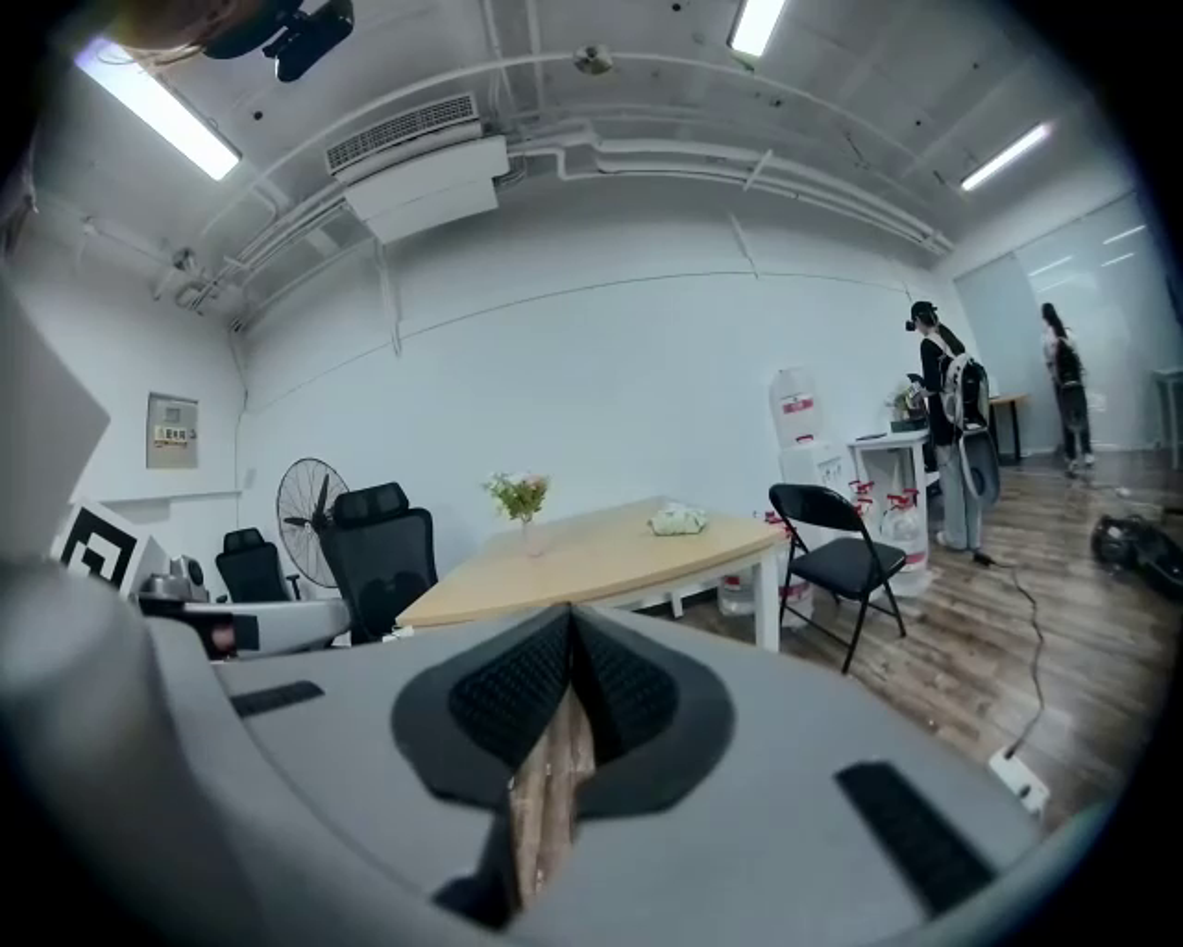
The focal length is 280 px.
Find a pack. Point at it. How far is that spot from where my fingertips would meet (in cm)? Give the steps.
Where the fingertips would meet: at (567, 602), depth ≈ 10.7 cm
Pack: at (675, 522), depth ≈ 79.4 cm
Ahead = object depth − fingertip depth = 79.4 − 10.7 = 68.7 cm
Right of the fingertips ≈ 27.7 cm
Down from the fingertips ≈ 9.8 cm
Total distance = √(ahead² + right² + down²) = √(68.7² + 27.7² + 9.8²) = 74.7 cm
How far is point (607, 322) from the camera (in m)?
1.572
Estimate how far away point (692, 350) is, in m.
1.581
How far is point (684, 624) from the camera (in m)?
1.407
